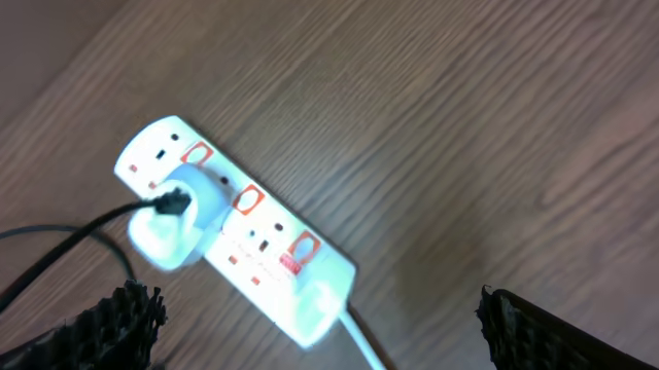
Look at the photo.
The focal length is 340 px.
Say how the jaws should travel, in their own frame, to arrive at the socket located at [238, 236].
2.6 inches left / 2.6 inches down / 5.3 inches forward.

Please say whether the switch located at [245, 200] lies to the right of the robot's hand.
No.

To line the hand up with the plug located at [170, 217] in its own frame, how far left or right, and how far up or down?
4.0 inches left / 1.5 inches down.

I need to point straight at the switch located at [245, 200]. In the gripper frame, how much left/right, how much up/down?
2.4 inches left / 1.7 inches down.

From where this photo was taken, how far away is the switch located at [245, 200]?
9.8 inches.

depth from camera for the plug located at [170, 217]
8.6 inches.

